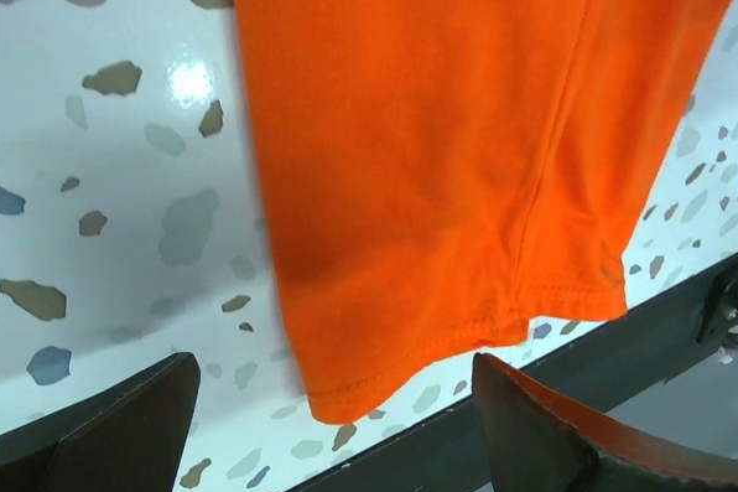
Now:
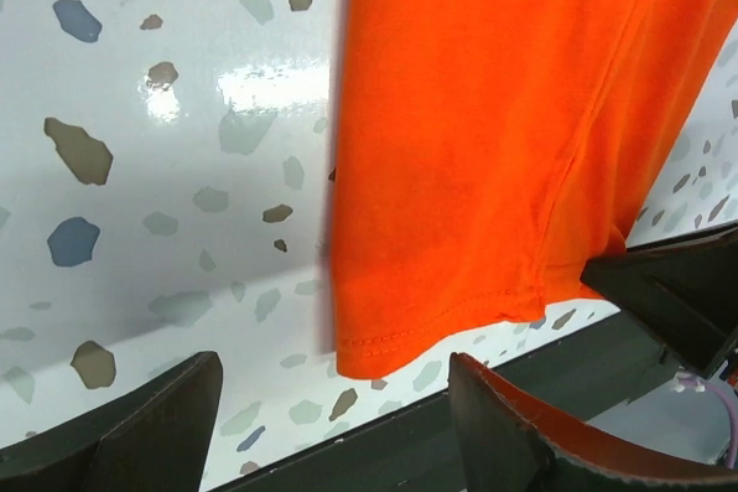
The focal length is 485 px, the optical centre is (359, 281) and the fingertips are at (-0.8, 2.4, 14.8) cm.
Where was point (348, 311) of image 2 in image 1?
[310, 366]
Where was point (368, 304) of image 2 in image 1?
[328, 358]
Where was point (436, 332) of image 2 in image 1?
[408, 369]
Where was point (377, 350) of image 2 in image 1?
[344, 398]
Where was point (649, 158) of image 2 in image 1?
[637, 163]
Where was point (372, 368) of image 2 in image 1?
[343, 414]
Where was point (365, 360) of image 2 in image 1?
[335, 408]
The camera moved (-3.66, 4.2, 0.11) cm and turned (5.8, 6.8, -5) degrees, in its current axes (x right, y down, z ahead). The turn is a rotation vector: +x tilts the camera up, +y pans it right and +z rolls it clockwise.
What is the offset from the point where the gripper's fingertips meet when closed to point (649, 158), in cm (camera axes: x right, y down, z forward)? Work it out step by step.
Same point in image 1: (637, 163)
Lens distortion: small
Corrected for the turn = (637, 163) rotated by (-5.8, -6.8, 5) degrees = (568, 239)
Shift in x = 568 - 649 = -81 px
Pixels from centre = 568 - 359 = 209 px
Depth = (focal length * move right - pixels from centre * move ahead) / shift = (485 * (-3.66) - 209 * 0.11) / (-81) = (-1775.1 - 22.99) / (-81) = -1798.09 / (-81) = 22.2 cm
Right of the camera ~ 13.5 cm
Down from the camera ~ -5.7 cm
Offset = (right, down, depth) - fingertips = (13.5, -5.7, 22.2) - (-0.8, 2.4, 14.8) = (14.3, -8.1, 7.4) cm
If I closed now, would that point be between the fingertips? no
